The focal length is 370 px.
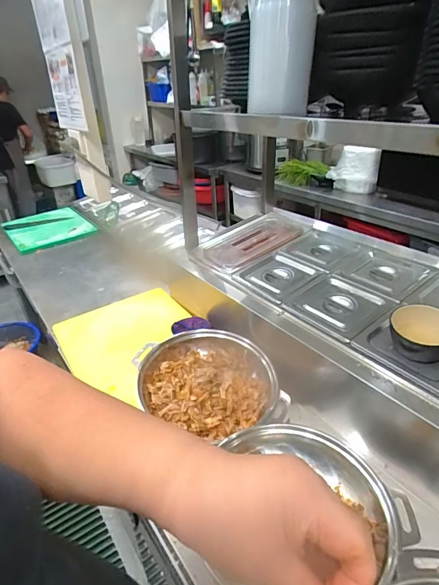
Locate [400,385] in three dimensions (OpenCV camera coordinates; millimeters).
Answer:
(301, 155, 643)

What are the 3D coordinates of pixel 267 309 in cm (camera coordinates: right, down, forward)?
(10.9, 4.0, 87.2)

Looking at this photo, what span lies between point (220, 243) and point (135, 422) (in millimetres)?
875

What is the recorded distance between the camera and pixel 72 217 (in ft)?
6.55

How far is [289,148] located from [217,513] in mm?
2696

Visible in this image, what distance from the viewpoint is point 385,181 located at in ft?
7.10

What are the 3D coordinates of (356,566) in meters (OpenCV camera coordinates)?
(0.083, 0.165, 0.235)

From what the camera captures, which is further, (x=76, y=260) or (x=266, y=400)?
(x=76, y=260)

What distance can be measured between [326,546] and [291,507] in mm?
28

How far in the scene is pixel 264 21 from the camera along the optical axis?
2.173ft

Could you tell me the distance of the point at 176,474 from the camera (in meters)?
0.27

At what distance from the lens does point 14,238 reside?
1.80m

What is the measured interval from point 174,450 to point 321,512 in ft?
0.36

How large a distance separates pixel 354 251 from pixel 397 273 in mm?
141

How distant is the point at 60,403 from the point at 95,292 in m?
1.03

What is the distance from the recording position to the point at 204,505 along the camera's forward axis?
0.850 feet

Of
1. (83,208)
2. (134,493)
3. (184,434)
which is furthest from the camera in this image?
(83,208)

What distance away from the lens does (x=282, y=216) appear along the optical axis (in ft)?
4.08

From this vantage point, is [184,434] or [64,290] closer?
[184,434]

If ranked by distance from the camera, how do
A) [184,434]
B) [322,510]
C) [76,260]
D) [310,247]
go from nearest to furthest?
[322,510] → [184,434] → [310,247] → [76,260]

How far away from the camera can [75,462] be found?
0.931ft

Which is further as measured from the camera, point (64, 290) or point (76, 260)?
point (76, 260)

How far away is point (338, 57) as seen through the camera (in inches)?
28.19
